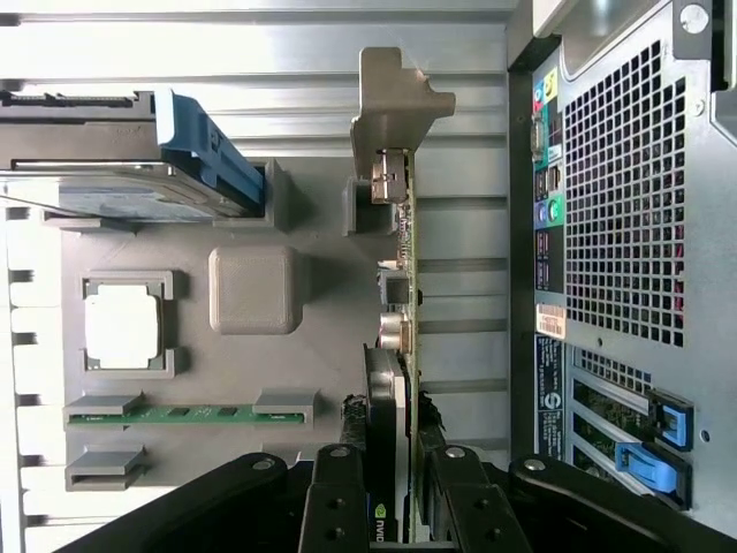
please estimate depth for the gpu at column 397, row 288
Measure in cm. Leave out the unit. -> 14.8
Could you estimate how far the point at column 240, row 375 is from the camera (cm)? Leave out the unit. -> 28.7
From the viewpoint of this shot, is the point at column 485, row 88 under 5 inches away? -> no
